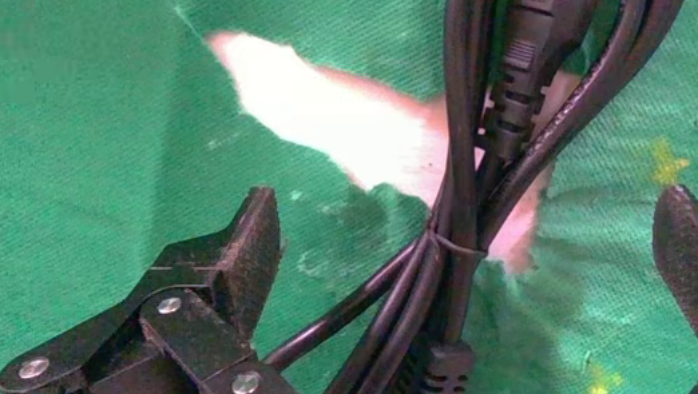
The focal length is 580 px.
depth from camera for point column 605, row 201
I need it in inches. 6.3 in.
depth from camera for the pale tear at column 332, row 115
I need it in inches. 6.7 in.
depth from camera for point column 293, row 166
I need it in inches. 7.0 in.
depth from camera for point column 276, row 72
I need it in inches. 6.7 in.
depth from camera for point column 257, row 20
I need it in inches. 6.6 in.
